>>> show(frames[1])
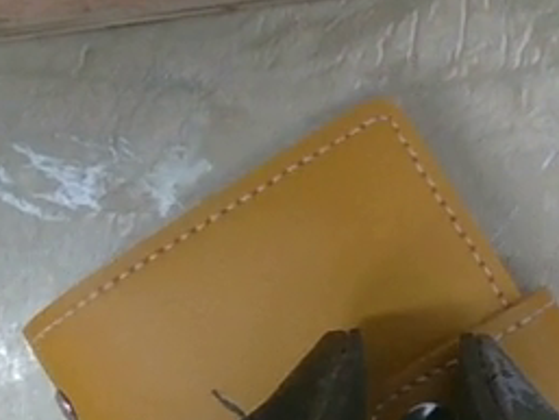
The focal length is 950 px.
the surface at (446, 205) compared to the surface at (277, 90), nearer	the surface at (446, 205)
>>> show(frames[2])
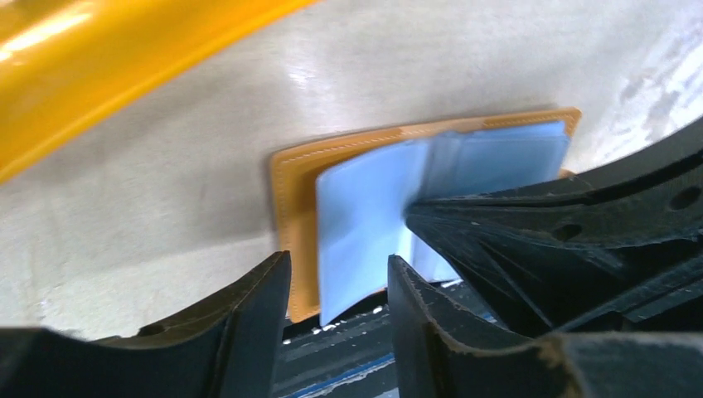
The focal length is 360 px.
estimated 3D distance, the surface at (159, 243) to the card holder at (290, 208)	0.054 m
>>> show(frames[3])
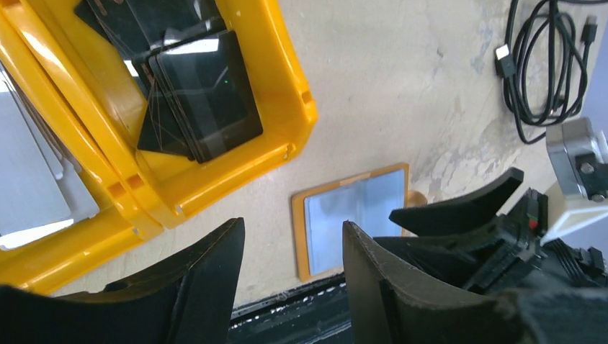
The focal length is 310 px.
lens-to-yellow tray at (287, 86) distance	0.201 m
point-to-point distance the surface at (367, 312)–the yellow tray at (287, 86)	0.153 m
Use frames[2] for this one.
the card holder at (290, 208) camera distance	0.155 m
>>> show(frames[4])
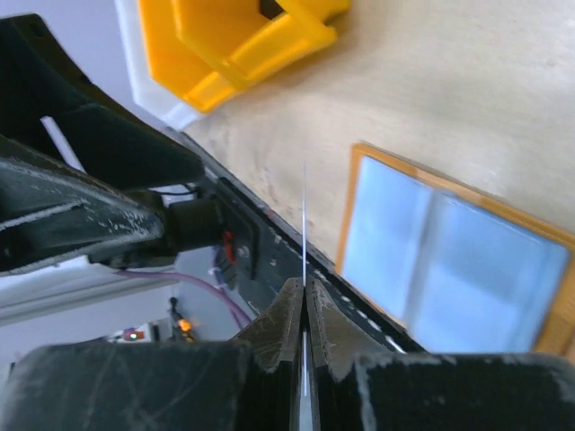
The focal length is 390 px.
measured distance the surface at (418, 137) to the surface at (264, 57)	0.128 m
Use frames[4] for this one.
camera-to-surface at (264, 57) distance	0.279 m
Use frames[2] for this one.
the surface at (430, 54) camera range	0.141 m
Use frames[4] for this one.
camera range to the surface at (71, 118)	0.217 m
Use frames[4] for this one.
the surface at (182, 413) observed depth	0.030 m
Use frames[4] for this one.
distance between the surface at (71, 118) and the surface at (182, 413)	0.226 m
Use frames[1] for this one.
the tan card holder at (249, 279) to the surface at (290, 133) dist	0.031 m
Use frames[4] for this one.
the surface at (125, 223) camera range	0.178 m
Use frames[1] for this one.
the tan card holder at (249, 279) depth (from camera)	0.160 m
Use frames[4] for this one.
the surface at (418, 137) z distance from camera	0.219 m
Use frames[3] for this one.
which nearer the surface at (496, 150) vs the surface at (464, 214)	the surface at (464, 214)
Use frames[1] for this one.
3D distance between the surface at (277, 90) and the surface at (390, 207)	0.037 m
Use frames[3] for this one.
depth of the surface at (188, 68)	0.211 m
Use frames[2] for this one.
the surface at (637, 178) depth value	0.114 m
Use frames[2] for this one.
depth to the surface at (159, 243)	0.141 m
